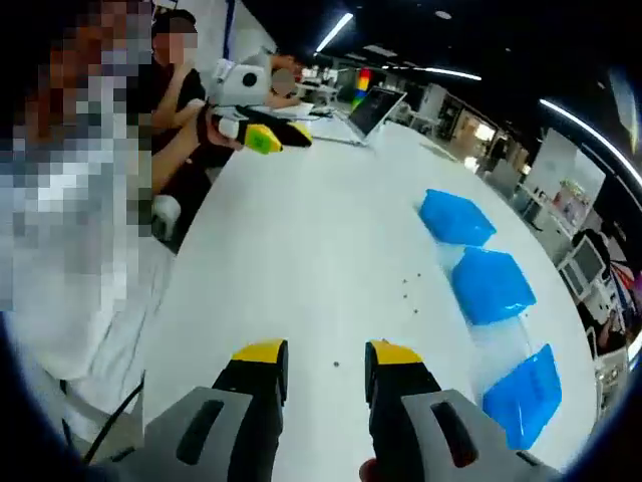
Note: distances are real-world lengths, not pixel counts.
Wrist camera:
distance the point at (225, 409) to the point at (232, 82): 316 mm
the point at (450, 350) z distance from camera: 214 mm
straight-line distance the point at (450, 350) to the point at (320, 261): 215 mm
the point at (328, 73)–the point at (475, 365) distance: 6304 mm
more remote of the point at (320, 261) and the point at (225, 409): the point at (320, 261)
